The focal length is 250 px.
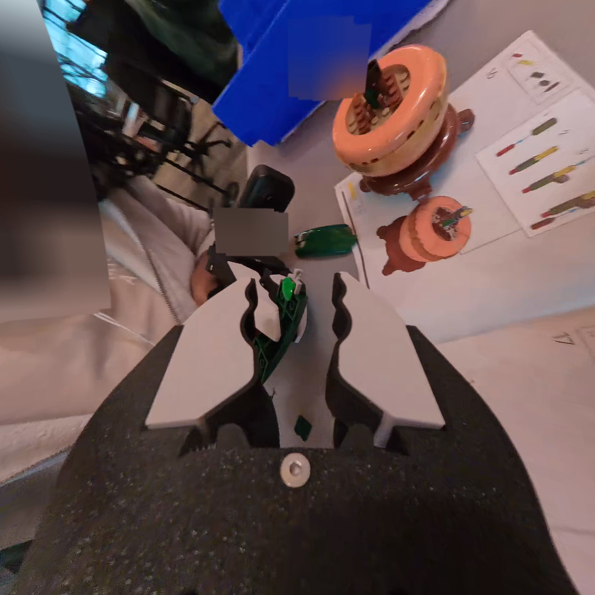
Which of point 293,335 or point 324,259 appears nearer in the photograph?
point 293,335

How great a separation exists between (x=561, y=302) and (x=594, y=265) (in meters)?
0.023

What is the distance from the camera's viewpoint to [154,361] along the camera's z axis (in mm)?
77

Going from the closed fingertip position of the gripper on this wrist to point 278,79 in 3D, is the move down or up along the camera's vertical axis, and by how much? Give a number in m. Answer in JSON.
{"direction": "up", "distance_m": 0.247}

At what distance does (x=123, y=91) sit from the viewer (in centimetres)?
189.9

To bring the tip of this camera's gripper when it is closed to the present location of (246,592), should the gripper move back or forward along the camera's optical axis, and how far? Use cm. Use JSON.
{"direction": "back", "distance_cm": 10.7}

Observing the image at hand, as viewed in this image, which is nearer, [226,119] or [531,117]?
[531,117]

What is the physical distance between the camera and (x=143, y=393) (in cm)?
6.8

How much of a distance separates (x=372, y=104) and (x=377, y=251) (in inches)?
4.30

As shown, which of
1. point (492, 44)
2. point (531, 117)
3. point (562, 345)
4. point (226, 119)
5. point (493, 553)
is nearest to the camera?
point (493, 553)

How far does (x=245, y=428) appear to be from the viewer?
9.32 inches

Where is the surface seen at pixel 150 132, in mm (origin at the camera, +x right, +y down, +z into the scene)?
(-1300, -1454, 2203)

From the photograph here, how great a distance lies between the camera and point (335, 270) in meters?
0.260

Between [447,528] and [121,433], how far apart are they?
0.227 feet

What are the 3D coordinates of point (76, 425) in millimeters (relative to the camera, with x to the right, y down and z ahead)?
(-201, 116, 227)

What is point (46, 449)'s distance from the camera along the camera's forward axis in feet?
0.685

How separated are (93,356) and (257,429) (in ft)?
0.623

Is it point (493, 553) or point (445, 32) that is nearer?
point (493, 553)

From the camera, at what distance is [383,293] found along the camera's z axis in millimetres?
213

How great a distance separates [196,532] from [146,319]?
0.310m

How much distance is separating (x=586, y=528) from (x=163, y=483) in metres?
0.192

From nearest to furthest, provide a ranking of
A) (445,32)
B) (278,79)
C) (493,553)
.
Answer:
(493,553) < (445,32) < (278,79)

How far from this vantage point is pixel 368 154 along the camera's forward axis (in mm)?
172

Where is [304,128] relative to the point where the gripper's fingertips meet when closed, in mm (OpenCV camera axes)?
(11, -228, 210)

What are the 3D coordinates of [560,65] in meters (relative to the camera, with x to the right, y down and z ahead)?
(0.173, -0.152, 0.164)

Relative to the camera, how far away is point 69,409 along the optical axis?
23.8cm

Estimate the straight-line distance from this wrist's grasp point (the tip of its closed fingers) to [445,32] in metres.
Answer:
0.282
